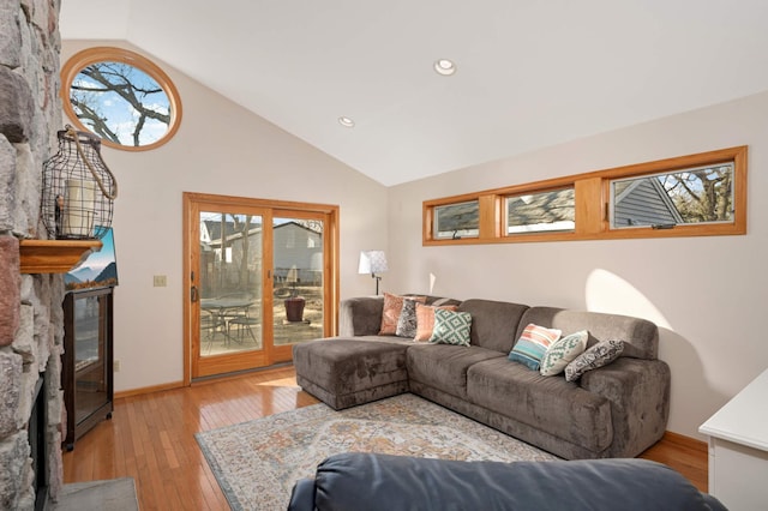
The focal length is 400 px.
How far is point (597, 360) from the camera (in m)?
2.64
